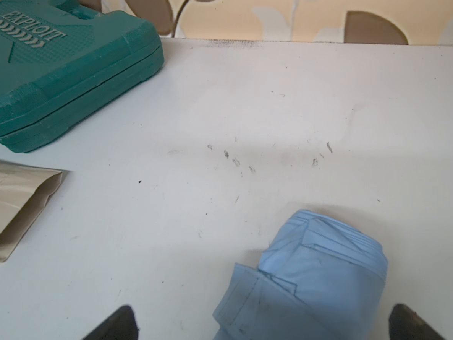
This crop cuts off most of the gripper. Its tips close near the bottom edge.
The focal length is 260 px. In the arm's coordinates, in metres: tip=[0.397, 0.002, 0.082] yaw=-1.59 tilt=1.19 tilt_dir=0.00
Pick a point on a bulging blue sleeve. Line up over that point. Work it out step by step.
Bulging blue sleeve: at (296, 310)
Going straight down, the gripper lands at: (263, 339)
Gap right in the picture ≈ 0.016 m
Gap up in the picture ≈ 0.011 m
Picture right, in the arm's axes = (cos(yaw), sin(yaw)) = (cos(-1.59), sin(-1.59)) = (-0.019, -1.000)
Picture up, in the arm's axes = (-sin(yaw), cos(yaw)) = (1.000, -0.019)
Move = gap right × picture right + gap up × picture up = 0.016 × (-0.019, -1.000) + 0.011 × (1.000, -0.019) = (0.011, -0.016) m
Target = tip + move = (0.397, 0.002) + (0.011, -0.016) = (0.408, -0.014) m
Distance to move = √(0.011² + (-0.016)²) = 0.019 m
Lined up before moving (within 0.02 m)? 0.019 < 0.02, so yes
